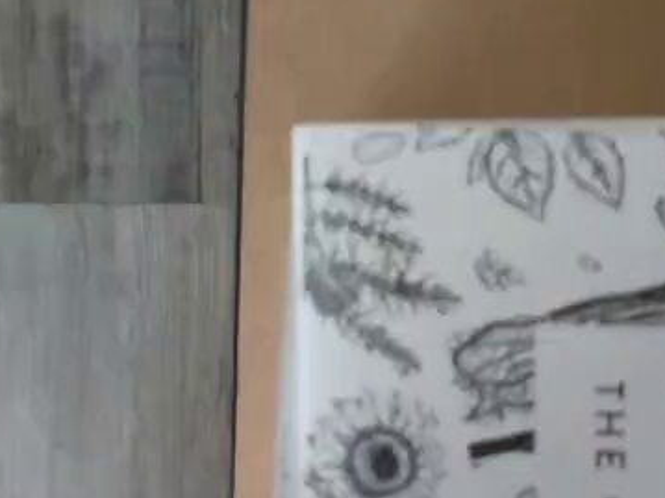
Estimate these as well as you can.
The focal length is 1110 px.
> Compute the depth of the spot at pixel <165, 234> in camera coordinates.
Approx. 36.8 cm.
> I need to know which of the spot at pixel <588, 178> and the spot at pixel <621, 106> is farther from the camera.
The spot at pixel <621, 106>.
> Straight-line distance, the spot at pixel <165, 234> to the spot at pixel <347, 356>?
Approx. 25.9 cm.
> Which sits closer to the camera, the spot at pixel <347, 356> or the spot at pixel <260, 300>, in this frame?
The spot at pixel <347, 356>.
> How far from the camera would you say the spot at pixel <526, 308> is?
Approx. 11.5 cm.
> depth from camera for the spot at pixel <508, 369>
Approx. 11.4 cm.
